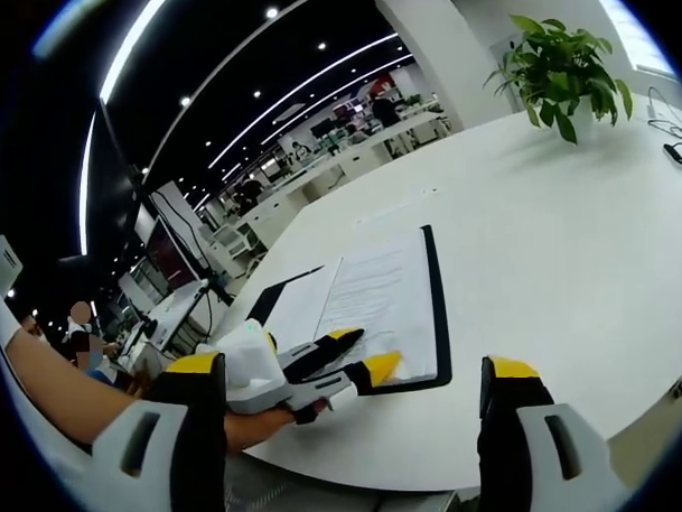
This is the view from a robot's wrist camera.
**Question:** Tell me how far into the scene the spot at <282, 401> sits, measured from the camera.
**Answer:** That's 18.7 cm.

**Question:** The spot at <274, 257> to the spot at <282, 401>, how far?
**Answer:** About 71.9 cm, straight-line.

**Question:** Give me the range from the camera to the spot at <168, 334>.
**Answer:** Around 49.8 cm.

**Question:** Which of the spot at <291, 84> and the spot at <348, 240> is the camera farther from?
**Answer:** That's the spot at <291, 84>.

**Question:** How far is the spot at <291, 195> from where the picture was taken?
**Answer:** About 286.0 cm from the camera.

